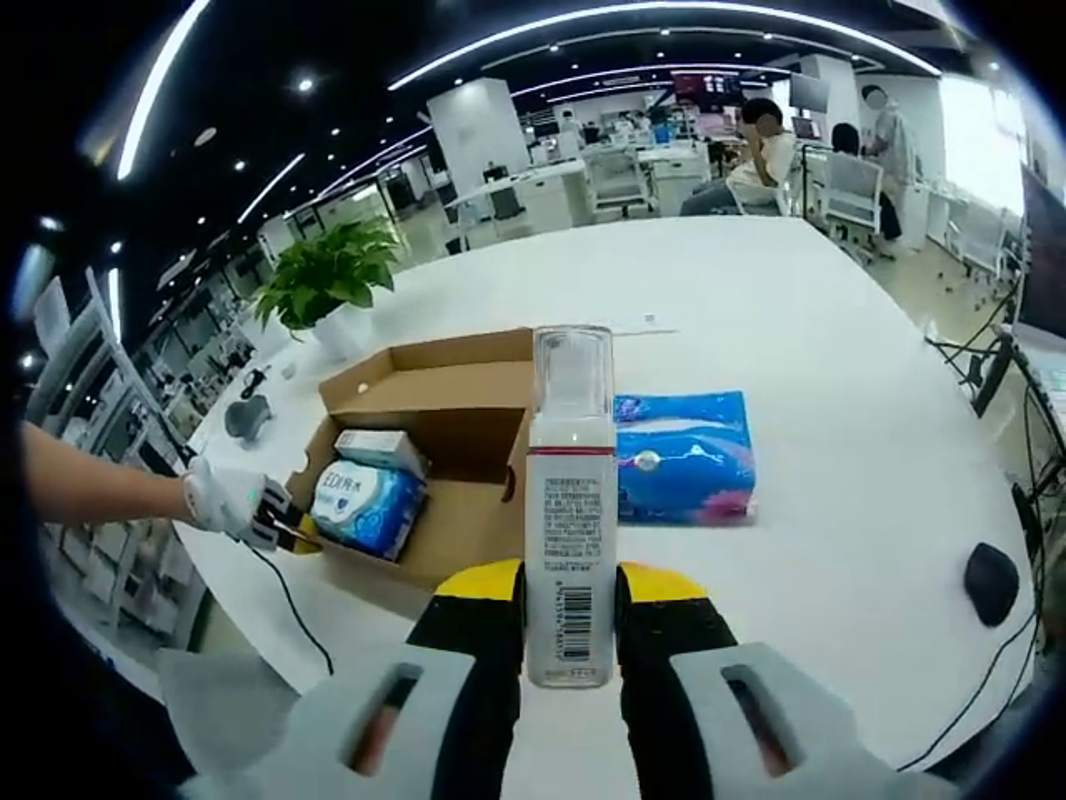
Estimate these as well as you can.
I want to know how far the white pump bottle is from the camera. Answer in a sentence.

The white pump bottle lies at roughly 9.6 cm from the camera.

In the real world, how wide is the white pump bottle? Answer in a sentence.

The real width of the white pump bottle is roughly 2.6 cm.

